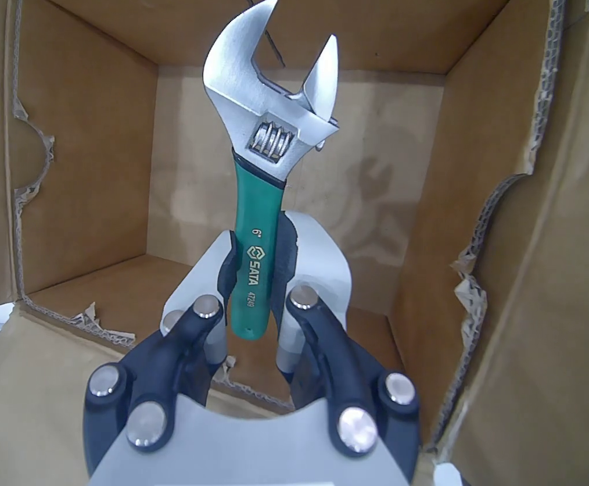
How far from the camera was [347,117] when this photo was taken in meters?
0.268

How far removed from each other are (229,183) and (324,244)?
0.725ft

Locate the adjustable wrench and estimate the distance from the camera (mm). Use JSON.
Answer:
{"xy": [269, 131], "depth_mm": 103}

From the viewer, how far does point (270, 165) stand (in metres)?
0.108

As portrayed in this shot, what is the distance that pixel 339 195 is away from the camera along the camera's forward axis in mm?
282

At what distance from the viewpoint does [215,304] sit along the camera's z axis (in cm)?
8.5

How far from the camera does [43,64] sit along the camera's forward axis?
0.160 meters

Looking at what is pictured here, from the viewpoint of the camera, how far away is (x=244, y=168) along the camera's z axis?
10.8cm

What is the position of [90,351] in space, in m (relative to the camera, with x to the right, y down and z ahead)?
(-0.137, 0.073, 0.169)

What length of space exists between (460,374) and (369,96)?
232 mm

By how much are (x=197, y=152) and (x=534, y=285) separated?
296mm

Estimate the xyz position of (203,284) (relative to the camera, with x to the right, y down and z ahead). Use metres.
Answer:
(-0.032, 0.015, 0.094)

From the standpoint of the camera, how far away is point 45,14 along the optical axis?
0.151 meters

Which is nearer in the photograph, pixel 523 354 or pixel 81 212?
pixel 523 354

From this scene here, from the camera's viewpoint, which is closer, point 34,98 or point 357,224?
point 34,98

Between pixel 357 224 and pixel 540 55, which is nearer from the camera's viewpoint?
pixel 540 55

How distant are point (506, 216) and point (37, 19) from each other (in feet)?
0.977

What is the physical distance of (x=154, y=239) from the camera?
325mm
